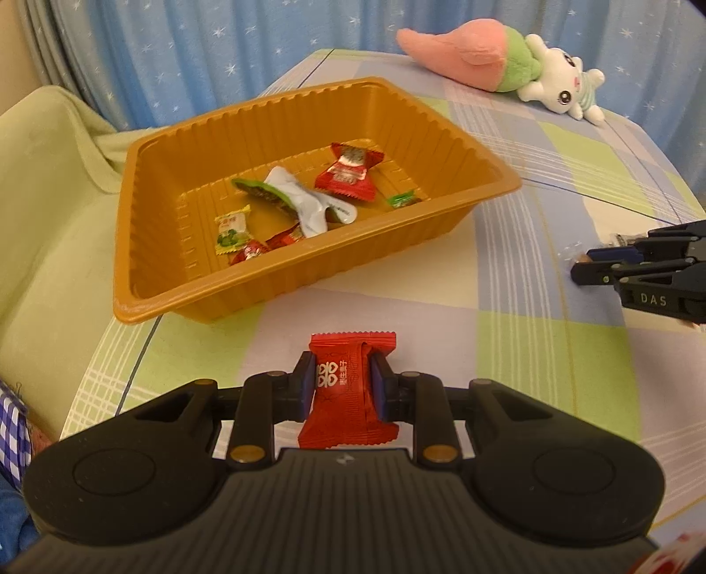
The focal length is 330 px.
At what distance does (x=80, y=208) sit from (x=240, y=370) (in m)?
1.049

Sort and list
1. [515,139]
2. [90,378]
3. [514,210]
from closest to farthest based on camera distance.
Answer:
1. [90,378]
2. [514,210]
3. [515,139]

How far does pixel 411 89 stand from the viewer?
44.0 cm

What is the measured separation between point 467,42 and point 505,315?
423 millimetres

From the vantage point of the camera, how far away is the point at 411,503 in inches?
1.84

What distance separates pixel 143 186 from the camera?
225 millimetres

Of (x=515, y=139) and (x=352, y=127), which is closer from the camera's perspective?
(x=352, y=127)

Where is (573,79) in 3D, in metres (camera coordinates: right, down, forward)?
(0.381, -0.335, 0.373)

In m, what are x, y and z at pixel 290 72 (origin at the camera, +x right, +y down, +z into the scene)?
(-0.096, -0.367, 0.495)

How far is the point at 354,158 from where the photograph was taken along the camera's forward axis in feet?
0.874

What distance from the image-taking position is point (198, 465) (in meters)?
0.053

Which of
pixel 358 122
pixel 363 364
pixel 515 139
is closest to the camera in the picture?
pixel 363 364

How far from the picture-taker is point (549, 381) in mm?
184

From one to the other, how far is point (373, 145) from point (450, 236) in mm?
144

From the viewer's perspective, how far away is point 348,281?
234 mm

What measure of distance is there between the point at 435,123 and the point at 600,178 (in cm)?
26.9

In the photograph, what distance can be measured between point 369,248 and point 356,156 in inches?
3.96

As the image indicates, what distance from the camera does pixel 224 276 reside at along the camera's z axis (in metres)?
0.154

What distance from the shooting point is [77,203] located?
0.796 m

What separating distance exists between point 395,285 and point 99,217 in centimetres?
96.8

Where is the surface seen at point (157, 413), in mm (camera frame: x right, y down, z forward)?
(-50, 36, 73)

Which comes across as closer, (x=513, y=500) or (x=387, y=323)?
(x=513, y=500)

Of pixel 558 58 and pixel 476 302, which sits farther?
pixel 558 58
